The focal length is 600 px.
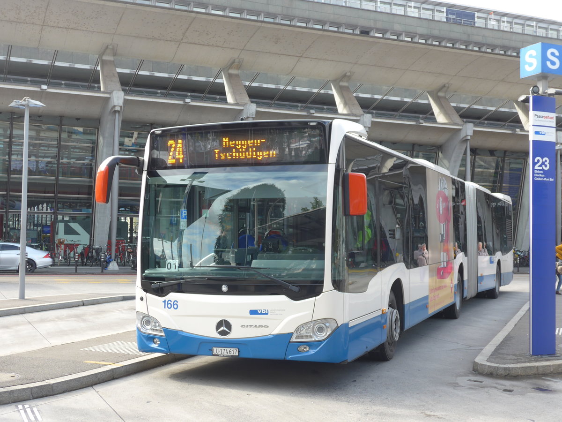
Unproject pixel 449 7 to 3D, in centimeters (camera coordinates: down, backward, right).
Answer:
(-1172, -3478, 973)

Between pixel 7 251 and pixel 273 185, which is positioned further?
pixel 7 251

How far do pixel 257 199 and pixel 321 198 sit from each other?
699mm

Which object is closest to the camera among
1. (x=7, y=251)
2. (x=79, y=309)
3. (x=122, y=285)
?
(x=79, y=309)

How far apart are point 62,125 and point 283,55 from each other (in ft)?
40.6

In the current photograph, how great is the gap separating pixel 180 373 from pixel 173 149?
2771mm

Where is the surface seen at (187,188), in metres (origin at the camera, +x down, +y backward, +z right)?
(-0.26, -6.96, -1.08)

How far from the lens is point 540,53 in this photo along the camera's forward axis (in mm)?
8219

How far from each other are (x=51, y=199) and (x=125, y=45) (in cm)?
964

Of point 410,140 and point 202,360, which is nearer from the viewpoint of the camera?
point 202,360

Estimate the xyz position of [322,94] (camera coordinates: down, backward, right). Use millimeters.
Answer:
(-6807, -35312, 2424)

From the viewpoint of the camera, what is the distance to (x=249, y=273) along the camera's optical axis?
6504 millimetres

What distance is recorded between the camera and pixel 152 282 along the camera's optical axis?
6953 mm

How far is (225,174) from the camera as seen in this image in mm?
6883

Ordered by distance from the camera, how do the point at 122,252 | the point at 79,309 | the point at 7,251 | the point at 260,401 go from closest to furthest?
1. the point at 260,401
2. the point at 79,309
3. the point at 7,251
4. the point at 122,252

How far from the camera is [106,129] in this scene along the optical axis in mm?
30016

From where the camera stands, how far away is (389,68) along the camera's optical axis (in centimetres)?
3331

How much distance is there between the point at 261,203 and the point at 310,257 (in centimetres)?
81

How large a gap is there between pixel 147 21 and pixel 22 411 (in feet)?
80.6

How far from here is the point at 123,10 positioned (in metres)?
26.9

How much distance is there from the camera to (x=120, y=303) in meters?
15.3

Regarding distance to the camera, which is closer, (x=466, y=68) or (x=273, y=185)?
(x=273, y=185)

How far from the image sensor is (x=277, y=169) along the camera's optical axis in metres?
6.75
